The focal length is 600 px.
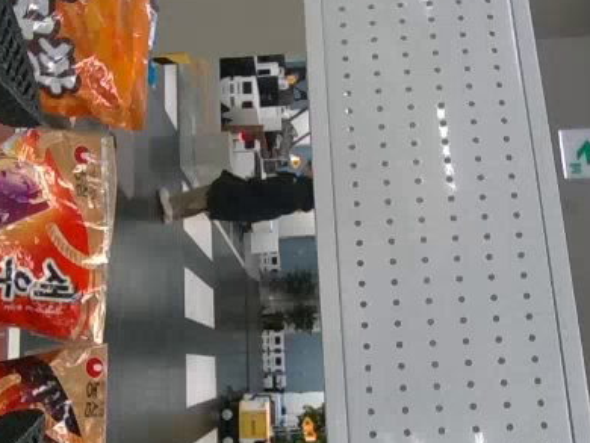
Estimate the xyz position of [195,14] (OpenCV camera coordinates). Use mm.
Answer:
(-379, -789, 2317)

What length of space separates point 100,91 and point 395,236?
0.868ft

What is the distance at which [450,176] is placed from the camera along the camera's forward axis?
0.482 m

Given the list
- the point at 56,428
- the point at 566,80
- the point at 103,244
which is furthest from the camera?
the point at 566,80

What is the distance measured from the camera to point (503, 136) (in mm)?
490

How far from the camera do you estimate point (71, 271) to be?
42.8cm

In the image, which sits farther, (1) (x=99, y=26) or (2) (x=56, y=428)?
(1) (x=99, y=26)

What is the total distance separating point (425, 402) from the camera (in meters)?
0.431

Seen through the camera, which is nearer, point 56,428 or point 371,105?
point 56,428

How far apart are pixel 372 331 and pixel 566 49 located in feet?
8.207

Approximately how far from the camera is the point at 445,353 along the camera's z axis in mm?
442

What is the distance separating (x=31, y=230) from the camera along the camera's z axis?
1.350 ft

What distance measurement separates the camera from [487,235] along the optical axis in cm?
46.9

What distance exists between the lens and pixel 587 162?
2.478 meters

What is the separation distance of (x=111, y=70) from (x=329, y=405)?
318 millimetres

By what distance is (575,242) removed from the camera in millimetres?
2562

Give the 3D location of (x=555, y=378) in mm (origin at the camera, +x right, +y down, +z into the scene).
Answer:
(191, 116, 434)

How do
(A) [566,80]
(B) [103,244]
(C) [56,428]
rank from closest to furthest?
1. (C) [56,428]
2. (B) [103,244]
3. (A) [566,80]

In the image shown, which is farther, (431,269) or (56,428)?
(431,269)

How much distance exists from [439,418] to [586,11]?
2377mm

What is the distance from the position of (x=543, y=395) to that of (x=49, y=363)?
35.5 cm

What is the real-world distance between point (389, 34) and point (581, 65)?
2.355m

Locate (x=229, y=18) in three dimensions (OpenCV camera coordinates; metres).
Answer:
(-0.256, -0.782, 2.355)
